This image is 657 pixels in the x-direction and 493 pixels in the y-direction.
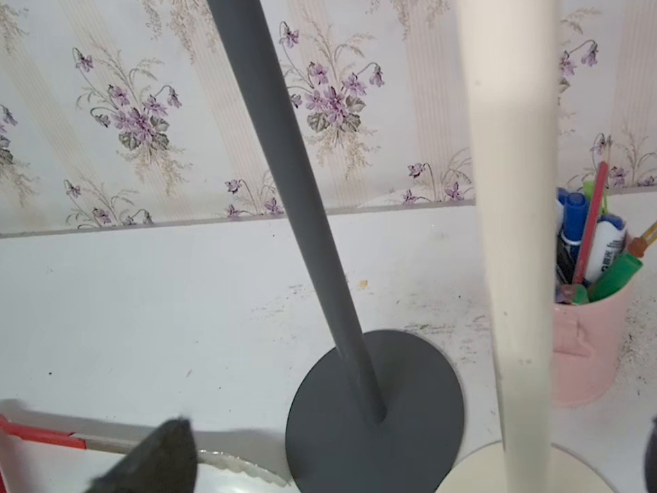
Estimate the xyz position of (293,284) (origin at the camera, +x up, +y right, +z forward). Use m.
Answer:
(-0.034, -0.031, 0.508)

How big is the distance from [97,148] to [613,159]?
62.8 centimetres

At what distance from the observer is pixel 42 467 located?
0.444 m

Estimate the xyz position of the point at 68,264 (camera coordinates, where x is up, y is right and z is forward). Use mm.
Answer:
(-14, -301, 628)

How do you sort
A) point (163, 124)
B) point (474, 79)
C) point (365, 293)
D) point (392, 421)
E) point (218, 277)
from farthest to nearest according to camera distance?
point (163, 124) → point (218, 277) → point (365, 293) → point (392, 421) → point (474, 79)

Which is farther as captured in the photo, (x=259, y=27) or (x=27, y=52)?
(x=27, y=52)

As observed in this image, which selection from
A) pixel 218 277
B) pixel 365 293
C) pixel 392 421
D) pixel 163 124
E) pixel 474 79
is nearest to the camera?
pixel 474 79

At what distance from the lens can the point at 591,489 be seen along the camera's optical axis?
1.002 ft

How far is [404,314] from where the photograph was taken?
444 mm

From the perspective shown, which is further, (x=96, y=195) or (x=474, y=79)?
(x=96, y=195)

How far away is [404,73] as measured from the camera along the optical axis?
48.5 centimetres

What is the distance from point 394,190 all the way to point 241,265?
0.653ft

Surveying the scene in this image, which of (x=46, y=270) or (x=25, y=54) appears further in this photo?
(x=46, y=270)

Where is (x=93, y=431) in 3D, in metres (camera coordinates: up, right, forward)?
(-0.140, -0.190, 0.456)

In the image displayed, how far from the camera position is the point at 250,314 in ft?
1.631

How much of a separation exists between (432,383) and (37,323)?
16.90 inches

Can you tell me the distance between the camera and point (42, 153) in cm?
64.7

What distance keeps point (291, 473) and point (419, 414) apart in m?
0.103

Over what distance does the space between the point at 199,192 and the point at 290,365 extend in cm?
29.2

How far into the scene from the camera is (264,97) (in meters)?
0.208

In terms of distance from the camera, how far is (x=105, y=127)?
0.607 meters

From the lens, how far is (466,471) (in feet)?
1.112

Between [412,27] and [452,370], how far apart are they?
0.313 metres
